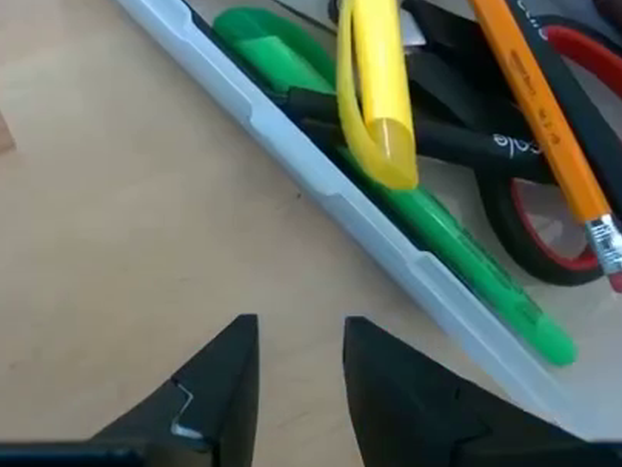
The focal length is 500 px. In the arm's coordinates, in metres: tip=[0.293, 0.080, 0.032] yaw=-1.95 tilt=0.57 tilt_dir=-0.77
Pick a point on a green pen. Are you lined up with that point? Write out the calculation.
Green pen: pixel (447, 238)
Where the gripper would land: (258, 338)
Error right in the picture ≈ 0.047 m
Error up in the picture ≈ 0.027 m
Picture right, in the arm's axes = (cos(yaw), sin(yaw)) = (cos(-1.95), sin(-1.95)) = (-0.370, -0.929)
Picture up, in the arm's axes = (-sin(yaw), cos(yaw)) = (0.929, -0.370)
Move = error right * picture right + error up * picture up = 0.047 * (-0.370, -0.929) + 0.027 * (0.929, -0.370) = (0.008, -0.054) m
Goal = tip + move = (0.293, 0.080) + (0.008, -0.054) = (0.301, 0.026) m
Distance to move = sqrt(0.008^2 + (-0.054)^2) = 0.055 m
Lined up (within 0.02 m)? 0.055 >= 0.02, so no
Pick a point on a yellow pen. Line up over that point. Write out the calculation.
Yellow pen: pixel (371, 74)
Where the gripper would land: (258, 338)
Error right in the picture ≈ 0.017 m
Error up in the picture ≈ 0.063 m
Picture right, in the arm's axes = (cos(yaw), sin(yaw)) = (cos(-1.95), sin(-1.95)) = (-0.370, -0.929)
Picture up, in the arm's axes = (-sin(yaw), cos(yaw)) = (0.929, -0.370)
Move = error right * picture right + error up * picture up = 0.017 * (-0.370, -0.929) + 0.063 * (0.929, -0.370) = (0.052, -0.039) m
Goal = tip + move = (0.293, 0.080) + (0.052, -0.039) = (0.345, 0.041) m
Distance to move = sqrt(0.052^2 + (-0.039)^2) = 0.065 m
Lined up already (within 0.02 m)? 0.065 >= 0.02, so no
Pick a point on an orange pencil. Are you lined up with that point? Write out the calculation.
Orange pencil: pixel (542, 110)
Where the gripper would land: (258, 338)
Error right in the picture ≈ 0.069 m
Error up in the picture ≈ 0.060 m
Picture right, in the arm's axes = (cos(yaw), sin(yaw)) = (cos(-1.95), sin(-1.95)) = (-0.370, -0.929)
Picture up, in the arm's axes = (-sin(yaw), cos(yaw)) = (0.929, -0.370)
Move = error right * picture right + error up * picture up = 0.069 * (-0.370, -0.929) + 0.060 * (0.929, -0.370) = (0.030, -0.086) m
Goal = tip + move = (0.293, 0.080) + (0.030, -0.086) = (0.323, -0.006) m
Distance to move = sqrt(0.030^2 + (-0.086)^2) = 0.091 m
Lined up (within 0.02 m)? 0.091 >= 0.02, so no
